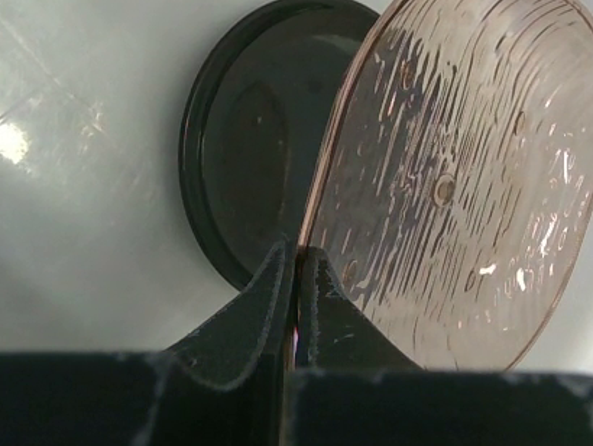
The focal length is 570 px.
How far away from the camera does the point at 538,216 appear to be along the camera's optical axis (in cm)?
20.9

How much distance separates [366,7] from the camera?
0.270 meters

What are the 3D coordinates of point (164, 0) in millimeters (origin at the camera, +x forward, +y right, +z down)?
(234, -55, -93)

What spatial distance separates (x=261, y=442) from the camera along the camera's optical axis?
6.2cm

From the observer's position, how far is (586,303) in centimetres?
24.2

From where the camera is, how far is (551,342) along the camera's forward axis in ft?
0.782

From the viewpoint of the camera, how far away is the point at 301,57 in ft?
0.846

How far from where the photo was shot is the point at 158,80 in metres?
0.238

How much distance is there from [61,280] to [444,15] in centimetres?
17.5

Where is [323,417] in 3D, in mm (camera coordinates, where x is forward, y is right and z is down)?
(32, 2, 11)

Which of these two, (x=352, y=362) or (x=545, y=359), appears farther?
(x=545, y=359)

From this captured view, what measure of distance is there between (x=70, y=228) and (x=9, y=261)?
0.080 feet

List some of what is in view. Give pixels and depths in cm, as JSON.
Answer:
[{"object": "pink ribbed plate", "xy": [475, 160], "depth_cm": 19.0}, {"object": "black plate", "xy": [250, 131], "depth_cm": 25.4}]

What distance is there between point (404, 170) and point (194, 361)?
0.114 meters

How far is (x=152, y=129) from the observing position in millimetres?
240

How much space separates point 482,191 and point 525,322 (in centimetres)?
5.6

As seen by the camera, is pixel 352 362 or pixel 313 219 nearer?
pixel 352 362

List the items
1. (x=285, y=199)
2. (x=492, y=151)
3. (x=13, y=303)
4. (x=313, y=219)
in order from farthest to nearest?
1. (x=285, y=199)
2. (x=13, y=303)
3. (x=492, y=151)
4. (x=313, y=219)
